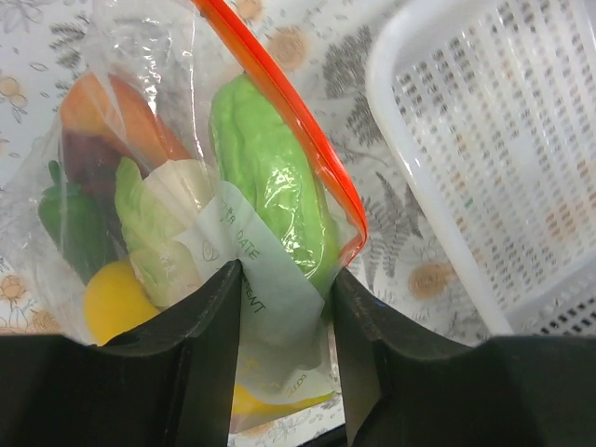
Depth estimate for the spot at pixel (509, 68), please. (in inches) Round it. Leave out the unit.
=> 12
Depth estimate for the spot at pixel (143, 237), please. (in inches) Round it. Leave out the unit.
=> 7
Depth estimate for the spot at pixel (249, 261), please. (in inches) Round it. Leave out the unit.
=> 5
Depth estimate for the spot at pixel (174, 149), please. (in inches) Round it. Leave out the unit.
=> 6
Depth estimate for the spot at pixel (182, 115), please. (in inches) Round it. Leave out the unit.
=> 6
